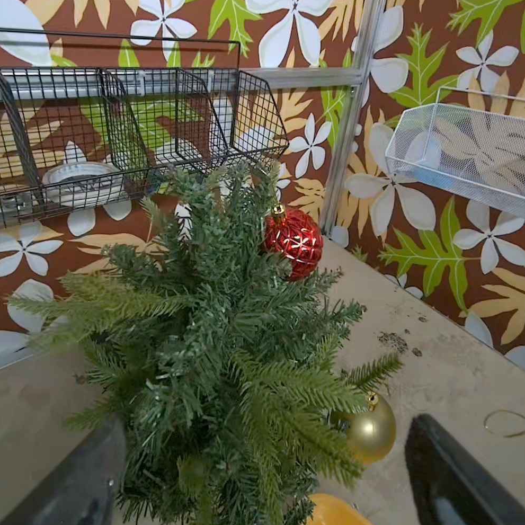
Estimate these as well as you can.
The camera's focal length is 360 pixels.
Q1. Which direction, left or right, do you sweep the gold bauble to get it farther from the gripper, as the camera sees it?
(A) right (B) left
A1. A

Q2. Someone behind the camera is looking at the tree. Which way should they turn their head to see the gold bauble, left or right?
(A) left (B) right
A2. B

